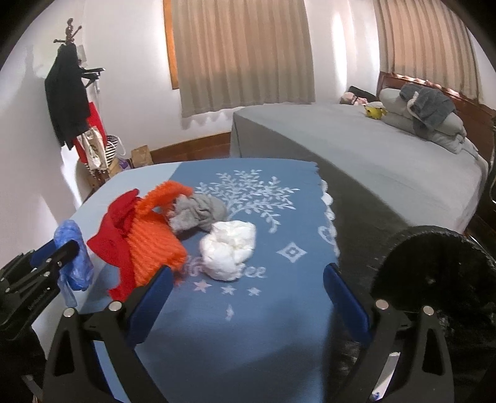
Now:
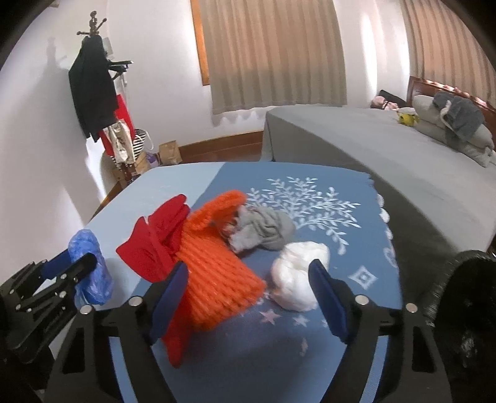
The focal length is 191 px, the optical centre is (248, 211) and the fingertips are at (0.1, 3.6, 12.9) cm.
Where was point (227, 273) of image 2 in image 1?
[160, 245]
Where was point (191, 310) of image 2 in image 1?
[133, 275]
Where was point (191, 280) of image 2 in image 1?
[135, 251]
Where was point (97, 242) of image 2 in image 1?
[79, 231]
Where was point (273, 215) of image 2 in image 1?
[207, 200]
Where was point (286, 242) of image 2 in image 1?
[215, 222]
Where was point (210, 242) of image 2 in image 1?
[154, 225]
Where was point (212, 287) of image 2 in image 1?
[147, 255]
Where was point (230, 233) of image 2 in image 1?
[170, 217]
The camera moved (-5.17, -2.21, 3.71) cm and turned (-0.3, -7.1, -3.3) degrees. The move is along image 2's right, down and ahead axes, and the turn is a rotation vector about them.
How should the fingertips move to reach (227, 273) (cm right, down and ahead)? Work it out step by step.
Same point in image 1: (160, 245)
Lens distortion: too large to triangulate
Estimated depth ≈ 14.7 cm
Right of the camera ≈ -1.8 cm
Down from the camera ≈ 5.0 cm
From the fingertips = (right, down, depth) − fingertips = (-1.8, 5.0, 14.7) − (0.1, 3.6, 12.9) = (-1.9, 1.4, 1.8) cm
Would closing now pinch that exact spot? maybe
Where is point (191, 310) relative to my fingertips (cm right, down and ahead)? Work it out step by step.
Same point in image 1: (133, 275)
Lens distortion: significant, but it mostly cancels in the depth
Corrected for the turn = (133, 275) rotated by (0.3, 7.1, 3.3) degrees = (160, 264)
Disparity in y = 264 − 310 = -46 px
Pixels from centre = 264 − 211 = 53 px
Depth = (focal length × move down − pixels from centre × move ahead) ÷ disparity = (191 × (-2.21) − 53 × 3.71) ÷ (-46) = (-422.11 − 196.63) ÷ (-46) = -618.74 ÷ (-46) = 13.5 cm
Right of the camera ≈ -4.7 cm
Down from the camera ≈ 8.1 cm
From the fingertips = (right, down, depth) − fingertips = (-4.7, 8.1, 13.5) − (0.1, 3.6, 12.9) = (-4.8, 4.5, 0.6) cm
Would closing now pinch that exact spot? no
